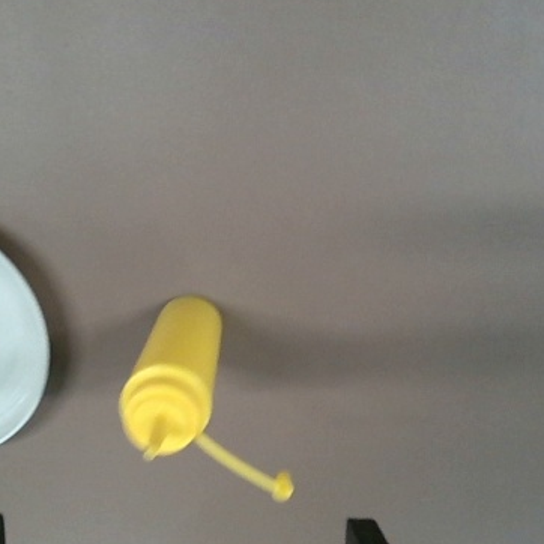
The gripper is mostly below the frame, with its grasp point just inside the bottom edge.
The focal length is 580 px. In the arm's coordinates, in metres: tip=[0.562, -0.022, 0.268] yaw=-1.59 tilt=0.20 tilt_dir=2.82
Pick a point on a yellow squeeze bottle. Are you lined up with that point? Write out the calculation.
Yellow squeeze bottle: at (166, 395)
Spot straight below the gripper: (221, 288)
Gap right in the image ≈ -0.023 m
Gap up in the image ≈ -0.019 m
Image right, in the arm's axes = (cos(yaw), sin(yaw)) = (cos(-1.59), sin(-1.59)) = (-0.019, -1.000)
Image up, in the arm's axes = (-sin(yaw), cos(yaw)) = (1.000, -0.019)
Move = gap right × image right + gap up × image up = -0.023 × (-0.019, -1.000) + (-0.019) × (1.000, -0.019) = (-0.019, 0.023) m
Target = tip + move = (0.562, -0.022) + (-0.019, 0.023) = (0.543, 0.001) m
Length of the move = √((-0.019)² + 0.023²) = 0.030 m
Lined up (within 0.02 m)? 0.030 ≥ 0.02, so no
